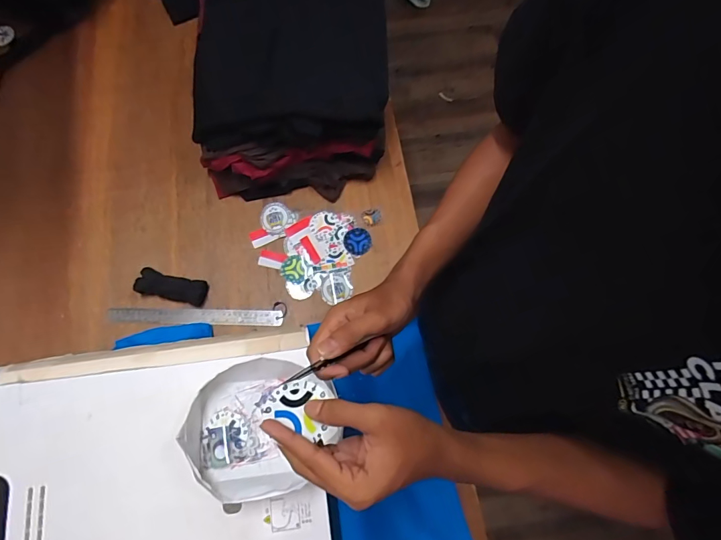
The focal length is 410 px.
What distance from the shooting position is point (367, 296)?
408 millimetres

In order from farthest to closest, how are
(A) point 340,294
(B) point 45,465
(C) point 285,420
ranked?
(A) point 340,294, (B) point 45,465, (C) point 285,420

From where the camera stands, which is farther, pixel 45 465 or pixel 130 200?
pixel 130 200

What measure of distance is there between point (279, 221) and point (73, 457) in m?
0.49

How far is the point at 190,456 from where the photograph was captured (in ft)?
1.60

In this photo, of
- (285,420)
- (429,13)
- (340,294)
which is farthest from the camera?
(429,13)

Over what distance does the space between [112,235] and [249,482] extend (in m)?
0.57

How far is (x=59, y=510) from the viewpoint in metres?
0.51

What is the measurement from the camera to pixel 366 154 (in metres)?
0.79

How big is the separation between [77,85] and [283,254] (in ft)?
1.95

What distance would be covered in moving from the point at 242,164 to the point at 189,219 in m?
0.16

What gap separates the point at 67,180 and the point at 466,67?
1739 mm

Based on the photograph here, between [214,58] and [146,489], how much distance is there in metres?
0.79

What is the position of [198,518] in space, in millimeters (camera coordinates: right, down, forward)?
(-209, 322, 515)

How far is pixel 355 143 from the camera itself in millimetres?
752

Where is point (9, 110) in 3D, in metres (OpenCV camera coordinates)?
(-0.750, -0.342, 0.864)

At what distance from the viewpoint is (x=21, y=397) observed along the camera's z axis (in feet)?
1.76

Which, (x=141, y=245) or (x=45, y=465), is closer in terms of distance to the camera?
(x=45, y=465)

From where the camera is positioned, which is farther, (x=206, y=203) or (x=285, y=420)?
(x=206, y=203)

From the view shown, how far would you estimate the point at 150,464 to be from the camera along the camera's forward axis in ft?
1.75

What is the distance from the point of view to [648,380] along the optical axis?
263 millimetres

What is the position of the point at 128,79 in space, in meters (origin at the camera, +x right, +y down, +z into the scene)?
(-0.513, -0.423, 0.900)

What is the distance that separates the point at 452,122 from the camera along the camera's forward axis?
5.986 ft
